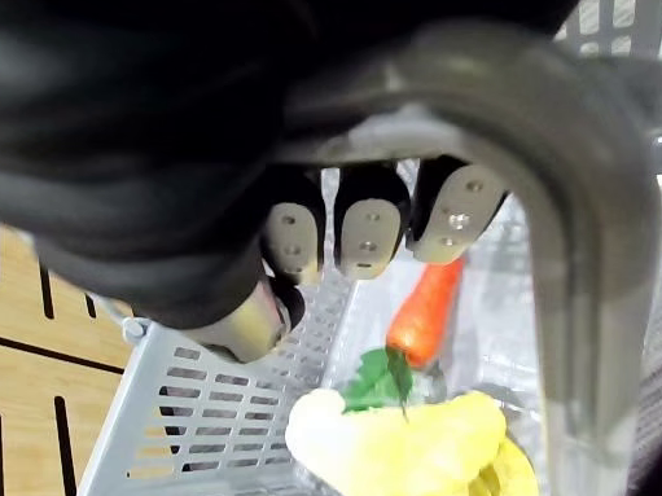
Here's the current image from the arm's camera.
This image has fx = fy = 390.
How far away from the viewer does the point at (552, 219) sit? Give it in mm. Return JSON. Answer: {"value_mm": 58}
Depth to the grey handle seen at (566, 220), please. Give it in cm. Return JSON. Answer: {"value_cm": 5.7}
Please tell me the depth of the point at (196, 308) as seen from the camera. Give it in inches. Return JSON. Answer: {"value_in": 3.0}
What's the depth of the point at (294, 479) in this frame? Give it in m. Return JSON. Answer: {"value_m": 0.326}
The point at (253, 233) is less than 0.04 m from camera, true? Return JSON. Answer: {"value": false}
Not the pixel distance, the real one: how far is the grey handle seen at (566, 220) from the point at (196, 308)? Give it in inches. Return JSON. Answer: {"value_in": 2.5}
